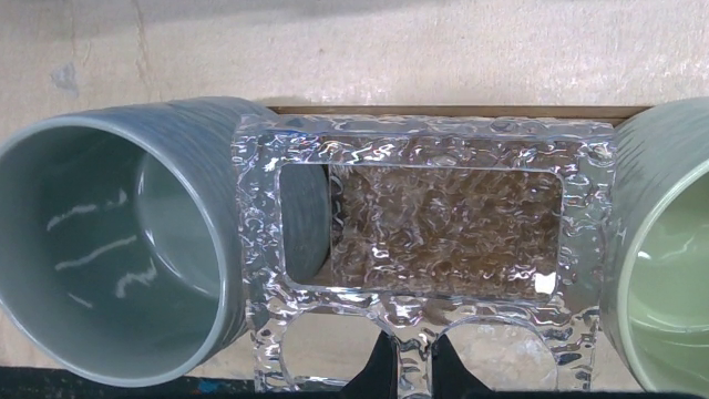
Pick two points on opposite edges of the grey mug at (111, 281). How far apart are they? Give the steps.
Physical size ~ 9.2 cm
Opposite edges: (111, 108), (111, 384)
Size in pixels = 384 - 108 = 276 px
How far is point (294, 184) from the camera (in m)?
0.13
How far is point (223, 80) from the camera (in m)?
0.25
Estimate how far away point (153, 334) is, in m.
0.19
